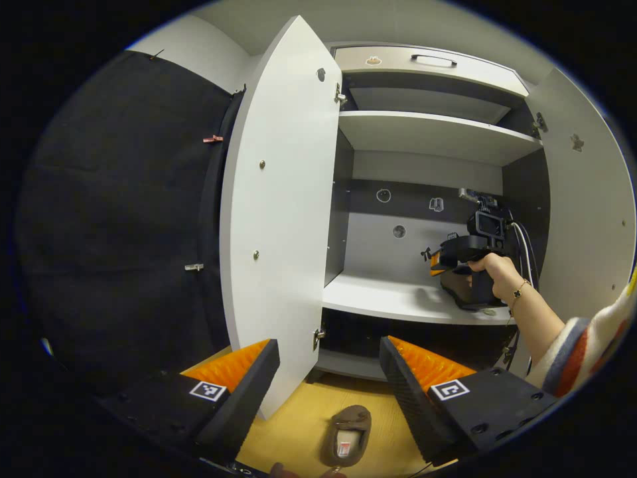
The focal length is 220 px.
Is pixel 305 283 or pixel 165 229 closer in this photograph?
pixel 305 283

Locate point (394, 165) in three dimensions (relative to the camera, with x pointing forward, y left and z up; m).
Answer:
(0.604, -0.237, 0.265)

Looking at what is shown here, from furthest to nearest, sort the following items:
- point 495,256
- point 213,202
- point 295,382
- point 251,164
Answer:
point 213,202
point 295,382
point 495,256
point 251,164

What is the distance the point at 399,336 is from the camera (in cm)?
55.0

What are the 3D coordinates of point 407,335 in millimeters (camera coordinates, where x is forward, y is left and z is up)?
(554, -272, -341)

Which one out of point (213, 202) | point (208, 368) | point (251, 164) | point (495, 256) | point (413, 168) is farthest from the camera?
point (213, 202)

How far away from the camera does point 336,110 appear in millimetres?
372

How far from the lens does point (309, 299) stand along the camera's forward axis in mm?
369

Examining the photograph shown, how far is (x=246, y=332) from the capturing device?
0.683ft

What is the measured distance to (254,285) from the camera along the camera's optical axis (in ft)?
0.720

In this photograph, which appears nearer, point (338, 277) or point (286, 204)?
point (286, 204)

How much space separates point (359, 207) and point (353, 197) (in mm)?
41

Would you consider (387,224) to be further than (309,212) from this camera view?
Yes

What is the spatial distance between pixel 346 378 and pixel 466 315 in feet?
1.312

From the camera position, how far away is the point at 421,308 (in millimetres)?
400

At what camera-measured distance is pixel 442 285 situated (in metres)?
0.494

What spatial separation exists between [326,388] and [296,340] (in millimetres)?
303

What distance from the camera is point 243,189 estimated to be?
187 mm

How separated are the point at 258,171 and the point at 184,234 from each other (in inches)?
34.83

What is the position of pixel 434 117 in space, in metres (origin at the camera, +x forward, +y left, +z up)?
(0.324, -0.235, 0.289)

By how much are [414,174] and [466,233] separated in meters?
0.265

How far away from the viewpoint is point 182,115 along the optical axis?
0.699 meters

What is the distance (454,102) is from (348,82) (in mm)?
320
